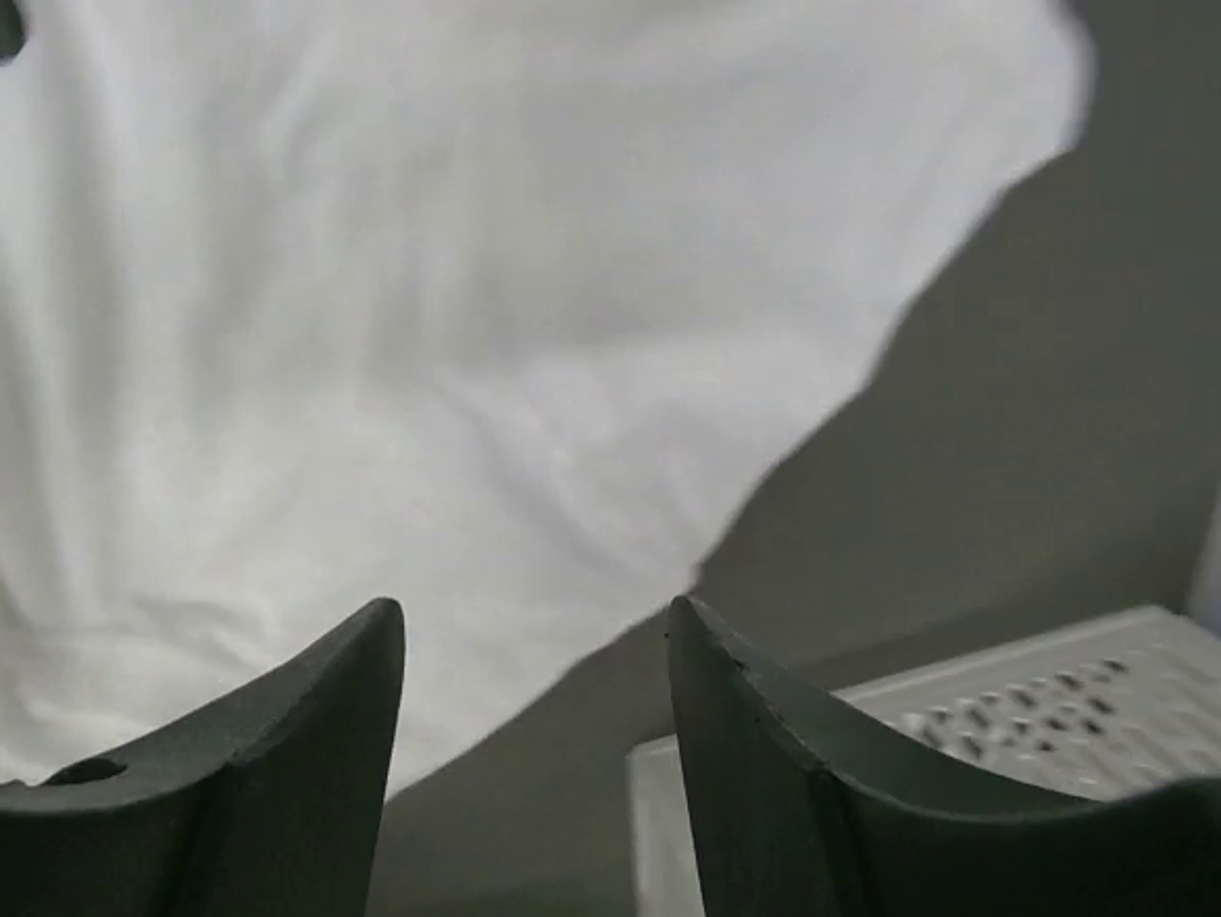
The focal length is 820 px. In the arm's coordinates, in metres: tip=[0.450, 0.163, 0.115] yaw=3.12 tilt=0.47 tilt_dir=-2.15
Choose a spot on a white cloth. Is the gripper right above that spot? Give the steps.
White cloth: pixel (301, 307)
Where the gripper would land: (445, 420)
Gap right in the image ≈ -0.037 m
Gap up in the image ≈ 0.034 m
Image right, in the arm's axes = (cos(yaw), sin(yaw)) = (cos(3.12), sin(3.12)) = (-1.000, 0.022)
Image up, in the arm's axes = (-sin(yaw), cos(yaw)) = (-0.022, -1.000)
Move = gap right · image right + gap up · image up = -0.037 · (-1.000, 0.022) + 0.034 · (-0.022, -1.000) = (0.036, -0.035) m
Goal = tip + move = (0.450, 0.163) + (0.036, -0.035) = (0.486, 0.128) m
Length of the move = √(0.036² + (-0.035)²) = 0.050 m
Lined up (within 0.02 m)? 0.050 ≥ 0.02, so no
